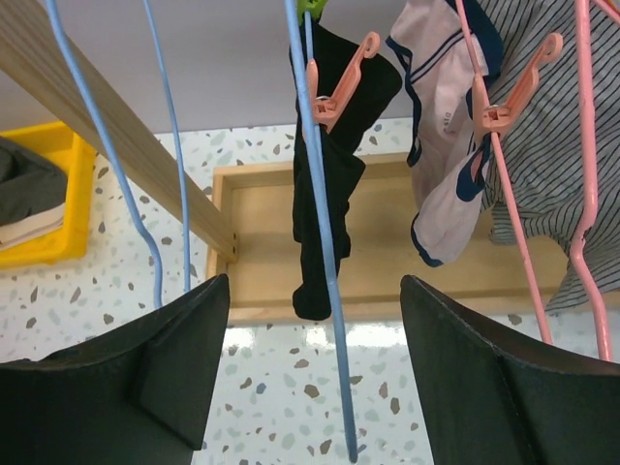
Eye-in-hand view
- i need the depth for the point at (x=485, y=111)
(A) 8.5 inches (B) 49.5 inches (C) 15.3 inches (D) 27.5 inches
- (A) 8.5 inches
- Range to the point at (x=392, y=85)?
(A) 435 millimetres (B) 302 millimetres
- (B) 302 millimetres
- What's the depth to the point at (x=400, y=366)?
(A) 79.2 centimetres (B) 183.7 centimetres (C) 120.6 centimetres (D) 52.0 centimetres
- (D) 52.0 centimetres
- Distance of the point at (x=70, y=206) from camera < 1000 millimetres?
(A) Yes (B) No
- (A) Yes
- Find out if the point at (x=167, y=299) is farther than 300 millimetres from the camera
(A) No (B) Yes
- (B) Yes
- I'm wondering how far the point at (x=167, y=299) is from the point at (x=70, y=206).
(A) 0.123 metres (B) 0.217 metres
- (B) 0.217 metres
